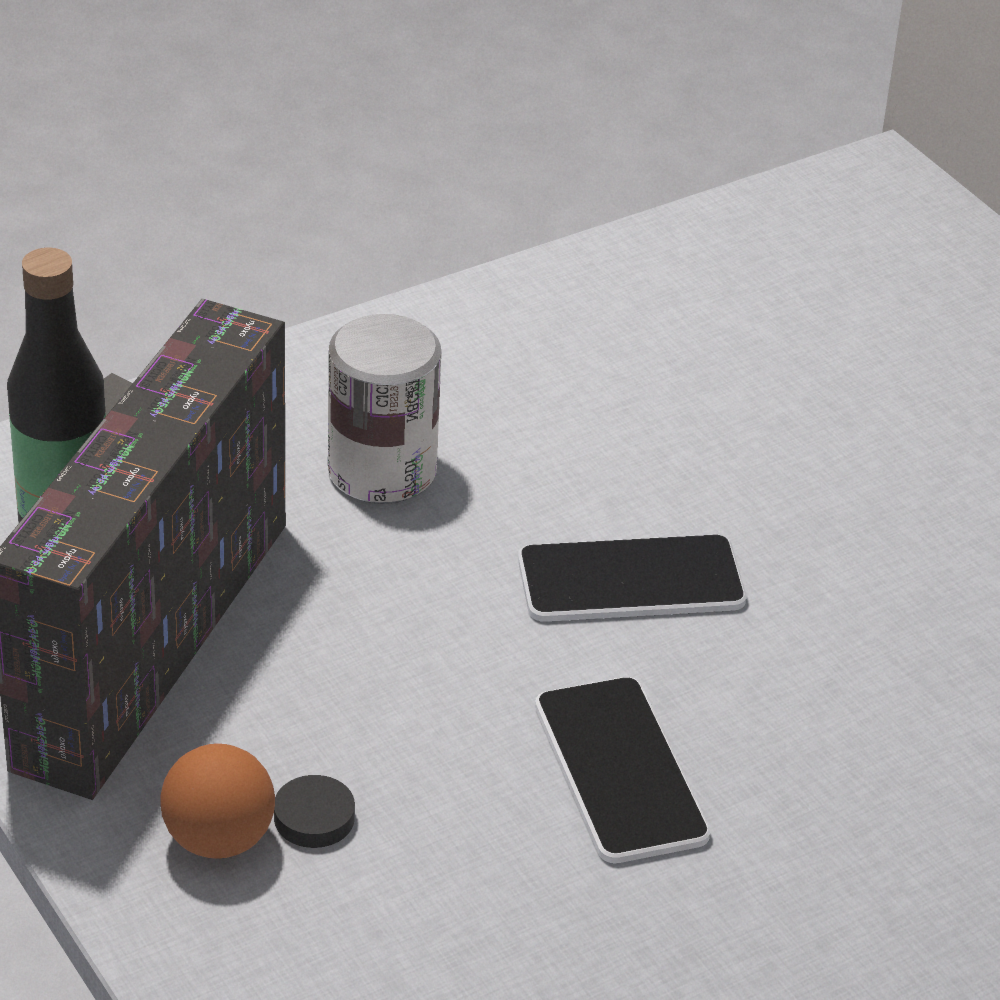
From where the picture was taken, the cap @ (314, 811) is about 1.73 m away.
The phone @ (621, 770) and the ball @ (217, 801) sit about 0.26 m from each other.
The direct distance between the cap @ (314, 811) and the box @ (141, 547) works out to 0.19 m.
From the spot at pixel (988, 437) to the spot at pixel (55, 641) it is 0.72 m.
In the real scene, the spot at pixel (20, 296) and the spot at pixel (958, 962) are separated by 1.93 m, point to point.
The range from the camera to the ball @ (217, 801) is 1.67 m.
